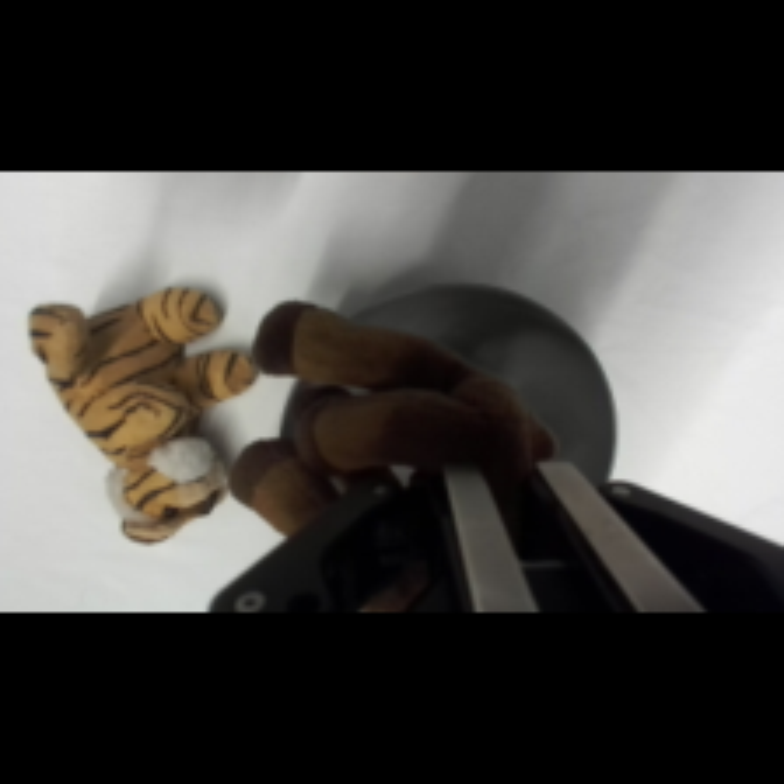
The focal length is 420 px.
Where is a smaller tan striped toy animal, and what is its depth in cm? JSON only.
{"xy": [124, 376], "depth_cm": 21.3}
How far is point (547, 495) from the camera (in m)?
0.105
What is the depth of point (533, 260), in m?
0.255
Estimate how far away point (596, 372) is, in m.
0.216
